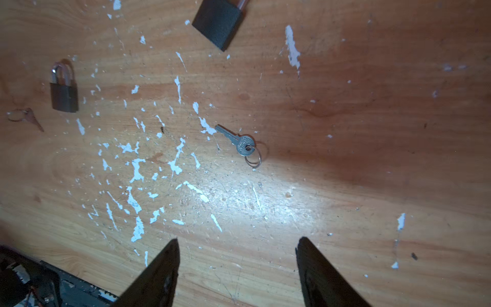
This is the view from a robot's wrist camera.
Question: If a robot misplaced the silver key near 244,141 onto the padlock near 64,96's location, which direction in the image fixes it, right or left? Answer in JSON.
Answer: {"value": "right"}

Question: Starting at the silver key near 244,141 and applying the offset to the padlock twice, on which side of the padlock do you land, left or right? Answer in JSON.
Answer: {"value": "left"}

